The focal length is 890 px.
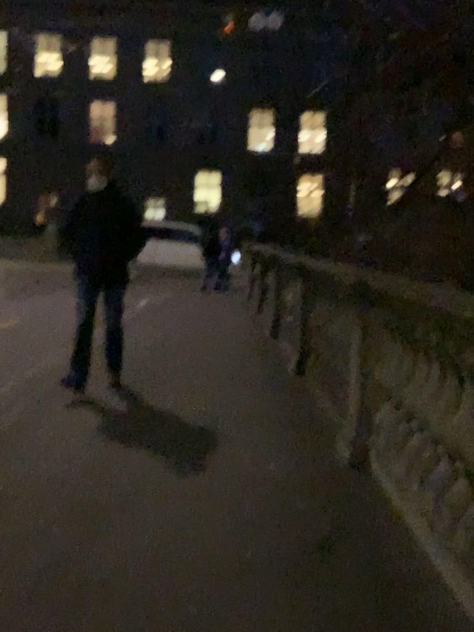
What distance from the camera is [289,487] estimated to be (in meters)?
4.56

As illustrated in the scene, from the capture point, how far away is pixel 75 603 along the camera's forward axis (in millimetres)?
3190

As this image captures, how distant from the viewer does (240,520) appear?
13.3ft

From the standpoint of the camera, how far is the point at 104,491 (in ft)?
14.9

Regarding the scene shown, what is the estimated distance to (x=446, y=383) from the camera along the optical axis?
3.49 m

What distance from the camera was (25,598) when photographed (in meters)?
3.24

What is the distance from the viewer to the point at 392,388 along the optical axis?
13.9 feet

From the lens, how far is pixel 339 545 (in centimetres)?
368
